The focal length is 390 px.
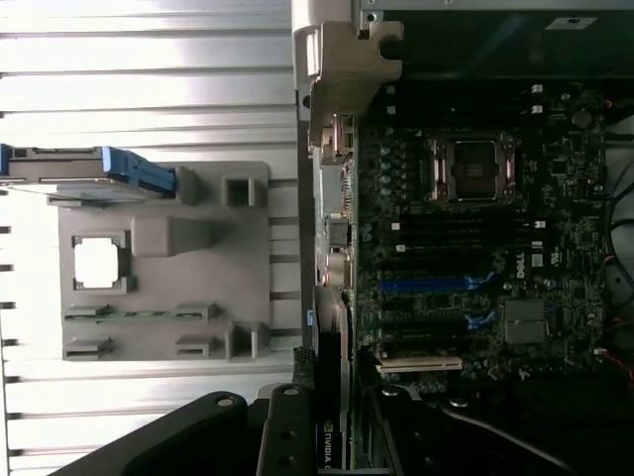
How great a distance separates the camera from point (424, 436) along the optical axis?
84mm

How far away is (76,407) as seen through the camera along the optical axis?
42.0 cm

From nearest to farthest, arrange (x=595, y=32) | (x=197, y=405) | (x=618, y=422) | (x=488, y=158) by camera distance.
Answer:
(x=197, y=405) < (x=595, y=32) < (x=618, y=422) < (x=488, y=158)

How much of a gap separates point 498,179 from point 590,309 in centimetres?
17.2

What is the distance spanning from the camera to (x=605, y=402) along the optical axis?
344 millimetres

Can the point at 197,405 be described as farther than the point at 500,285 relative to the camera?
No

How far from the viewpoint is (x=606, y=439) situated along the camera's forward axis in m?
0.31

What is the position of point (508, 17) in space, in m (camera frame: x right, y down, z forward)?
(0.133, -0.155, 0.266)

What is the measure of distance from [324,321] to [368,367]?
23 mm

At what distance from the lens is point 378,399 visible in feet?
0.34

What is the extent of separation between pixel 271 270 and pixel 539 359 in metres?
0.30

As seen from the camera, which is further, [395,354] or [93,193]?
[395,354]

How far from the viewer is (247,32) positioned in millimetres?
408

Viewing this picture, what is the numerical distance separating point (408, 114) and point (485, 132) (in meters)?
0.08

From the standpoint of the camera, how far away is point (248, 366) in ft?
1.38

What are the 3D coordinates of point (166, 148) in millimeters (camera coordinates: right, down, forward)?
(-159, -100, 414)

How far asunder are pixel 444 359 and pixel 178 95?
1.281 feet

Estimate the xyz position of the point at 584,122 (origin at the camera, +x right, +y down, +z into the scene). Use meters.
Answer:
(0.277, -0.124, 0.398)

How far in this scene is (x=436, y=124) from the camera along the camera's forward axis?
39.7 centimetres

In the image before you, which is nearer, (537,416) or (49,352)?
(537,416)

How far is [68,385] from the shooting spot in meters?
0.42

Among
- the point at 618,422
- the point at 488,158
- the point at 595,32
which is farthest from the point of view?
the point at 488,158

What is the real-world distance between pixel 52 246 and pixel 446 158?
0.42 m
